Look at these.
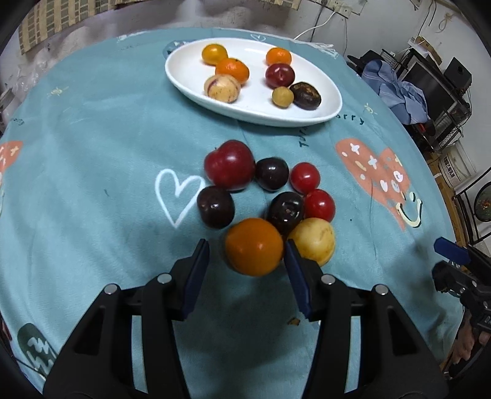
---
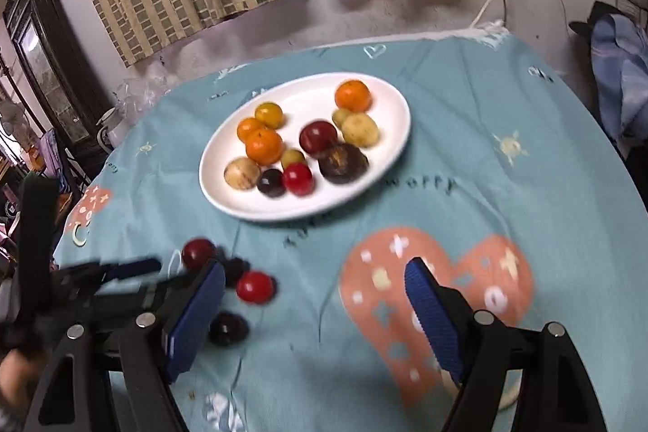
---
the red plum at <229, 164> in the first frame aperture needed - 3.7 centimetres
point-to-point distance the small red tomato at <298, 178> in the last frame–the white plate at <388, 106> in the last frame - 14.7 centimetres
